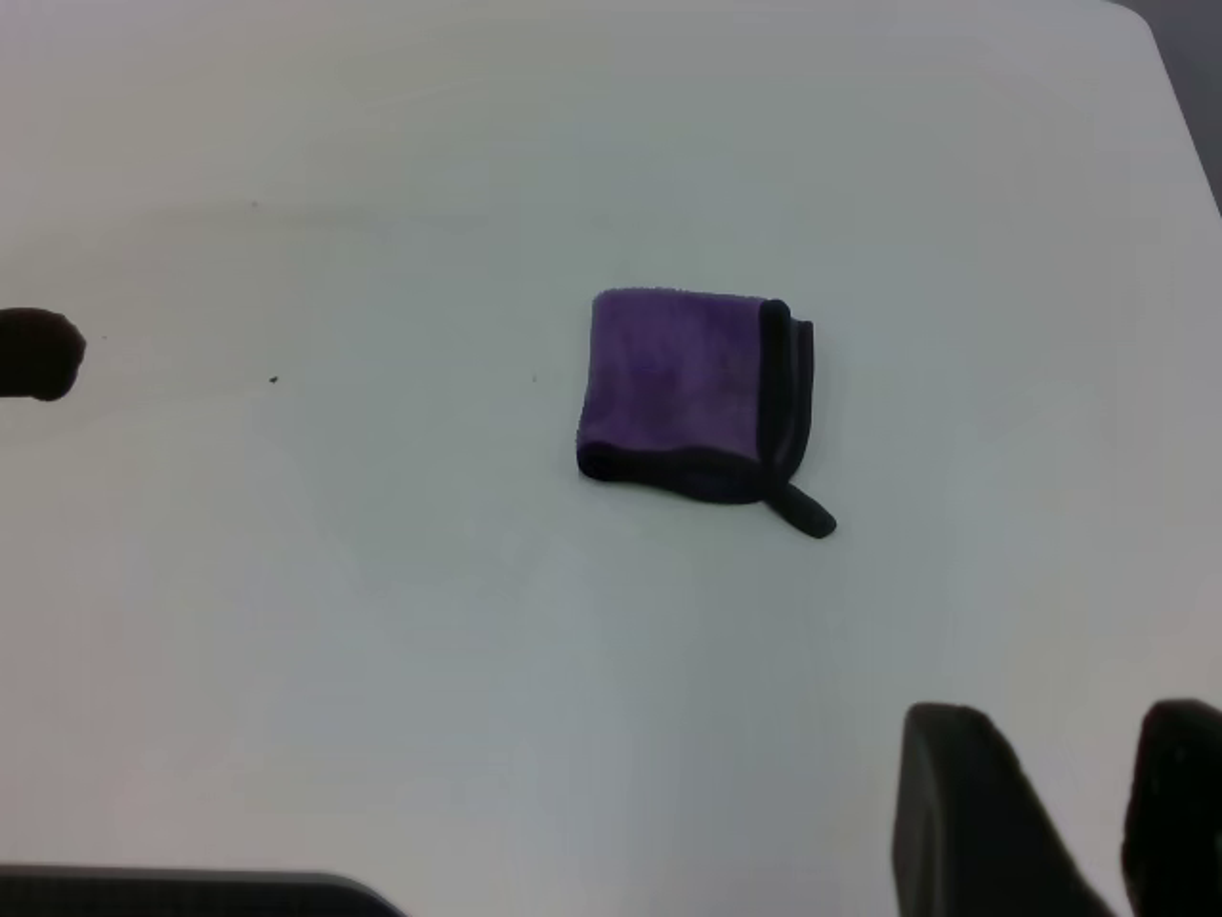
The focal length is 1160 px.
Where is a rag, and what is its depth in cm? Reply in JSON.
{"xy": [692, 392], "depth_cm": 56.7}
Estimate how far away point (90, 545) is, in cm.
54.0
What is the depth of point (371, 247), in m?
0.643
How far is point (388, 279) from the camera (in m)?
0.630
